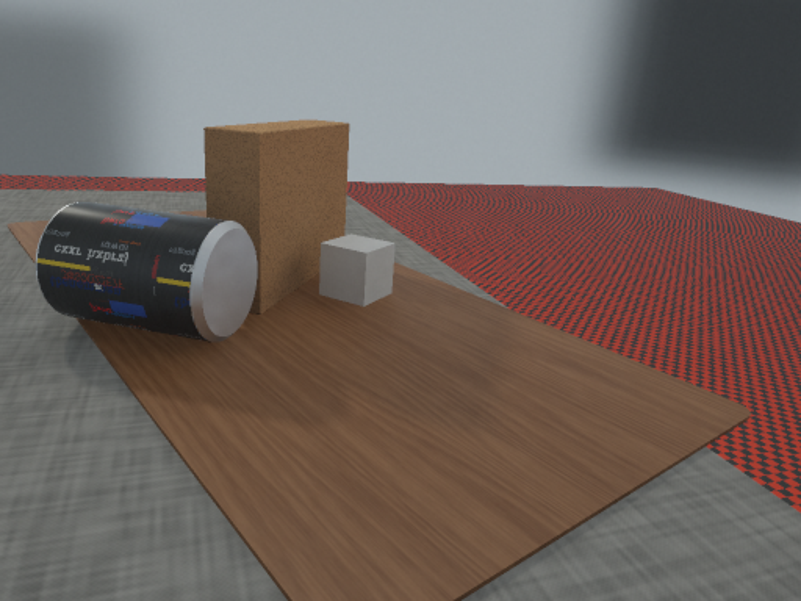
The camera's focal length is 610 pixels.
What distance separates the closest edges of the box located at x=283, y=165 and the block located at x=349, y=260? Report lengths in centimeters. about 2.0 centimetres
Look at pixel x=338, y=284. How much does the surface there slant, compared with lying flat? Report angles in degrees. about 90°
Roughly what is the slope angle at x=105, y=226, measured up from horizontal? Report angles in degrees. about 34°
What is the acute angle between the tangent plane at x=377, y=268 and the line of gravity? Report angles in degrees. about 0°
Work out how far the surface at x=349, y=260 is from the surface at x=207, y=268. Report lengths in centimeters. about 13.2 centimetres
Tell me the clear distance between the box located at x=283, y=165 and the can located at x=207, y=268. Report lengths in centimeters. about 0.7 centimetres
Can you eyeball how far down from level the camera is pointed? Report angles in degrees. about 19°
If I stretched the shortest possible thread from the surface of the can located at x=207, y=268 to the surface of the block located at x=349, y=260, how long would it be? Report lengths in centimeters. about 7.0 centimetres
